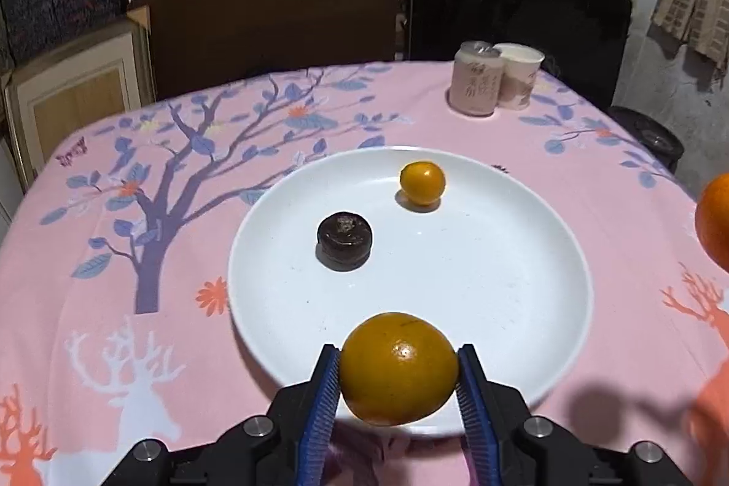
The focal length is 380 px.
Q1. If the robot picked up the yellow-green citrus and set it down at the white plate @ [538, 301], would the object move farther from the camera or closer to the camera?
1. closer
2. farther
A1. 2

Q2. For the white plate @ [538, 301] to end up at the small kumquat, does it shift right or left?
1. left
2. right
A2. 1

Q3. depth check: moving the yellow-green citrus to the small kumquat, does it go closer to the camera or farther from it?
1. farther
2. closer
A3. 1

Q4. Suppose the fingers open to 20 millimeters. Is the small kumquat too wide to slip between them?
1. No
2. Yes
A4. 2

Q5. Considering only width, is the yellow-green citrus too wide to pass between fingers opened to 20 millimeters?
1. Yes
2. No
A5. 1

